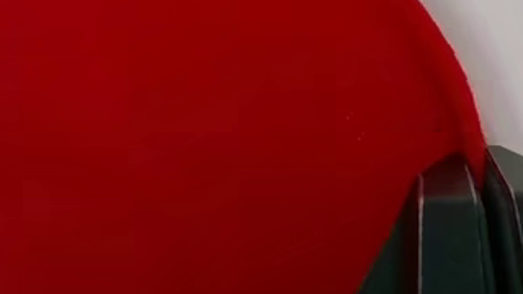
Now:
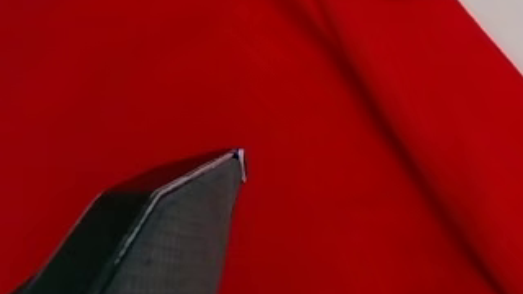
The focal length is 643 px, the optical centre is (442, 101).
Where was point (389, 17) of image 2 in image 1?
out of view
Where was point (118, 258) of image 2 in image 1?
on the gripper
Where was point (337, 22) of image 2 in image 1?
out of view
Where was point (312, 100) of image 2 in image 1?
out of view
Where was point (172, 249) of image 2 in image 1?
on the gripper
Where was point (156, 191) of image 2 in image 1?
on the gripper
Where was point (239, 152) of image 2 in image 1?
on the gripper
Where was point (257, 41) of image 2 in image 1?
out of view
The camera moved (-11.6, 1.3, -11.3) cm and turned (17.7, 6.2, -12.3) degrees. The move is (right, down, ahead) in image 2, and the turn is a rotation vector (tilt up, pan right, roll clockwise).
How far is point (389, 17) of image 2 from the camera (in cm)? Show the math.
Match in image 1: out of view, so can't triangulate
Depth by eye ≈ 22.5 cm
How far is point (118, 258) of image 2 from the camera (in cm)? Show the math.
Match in image 1: it moves with the camera, so can't triangulate
Depth by eye ≈ 6.3 cm
